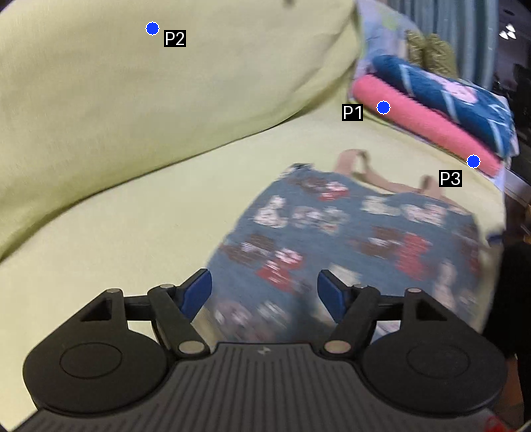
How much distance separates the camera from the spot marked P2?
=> ~27.6 centimeters
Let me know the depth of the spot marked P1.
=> ~60.1 centimeters
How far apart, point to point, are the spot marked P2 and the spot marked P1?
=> ~60.5 centimeters
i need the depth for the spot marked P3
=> ~46.0 centimeters
